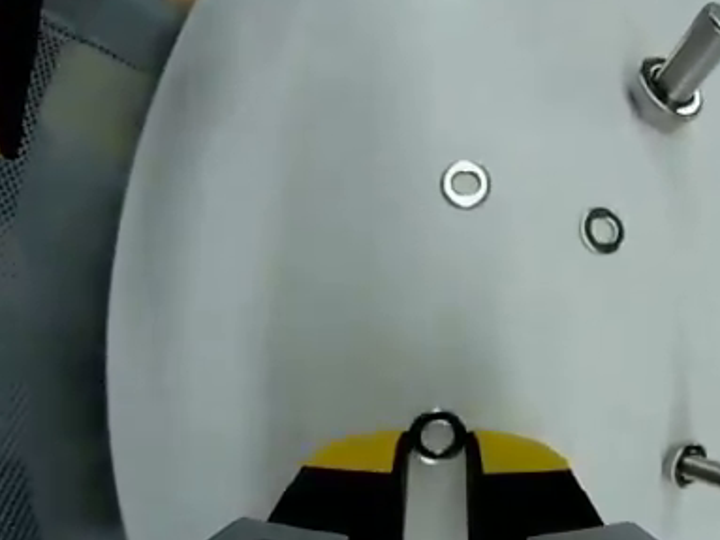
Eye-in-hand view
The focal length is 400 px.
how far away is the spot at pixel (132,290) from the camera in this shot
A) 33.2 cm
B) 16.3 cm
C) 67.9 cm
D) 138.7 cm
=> B)
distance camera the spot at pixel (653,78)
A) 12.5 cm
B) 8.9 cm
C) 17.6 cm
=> A)
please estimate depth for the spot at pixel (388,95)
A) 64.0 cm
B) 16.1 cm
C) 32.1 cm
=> B)
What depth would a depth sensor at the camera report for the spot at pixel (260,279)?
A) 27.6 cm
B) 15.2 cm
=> B)
